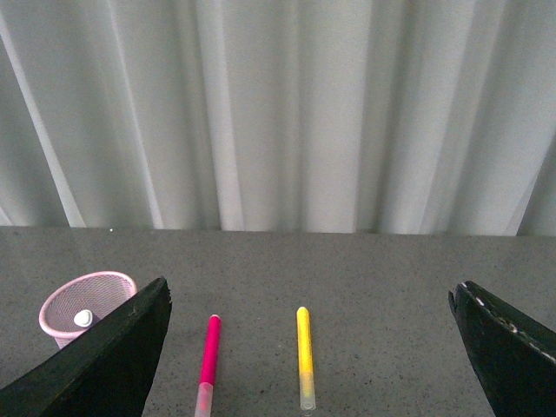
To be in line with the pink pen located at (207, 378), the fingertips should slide 3 inches left.
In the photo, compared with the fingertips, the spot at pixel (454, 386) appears lower.
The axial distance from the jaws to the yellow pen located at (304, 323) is 9 inches.
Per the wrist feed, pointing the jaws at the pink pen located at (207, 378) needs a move down.
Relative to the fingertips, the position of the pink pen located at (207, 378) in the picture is lower.
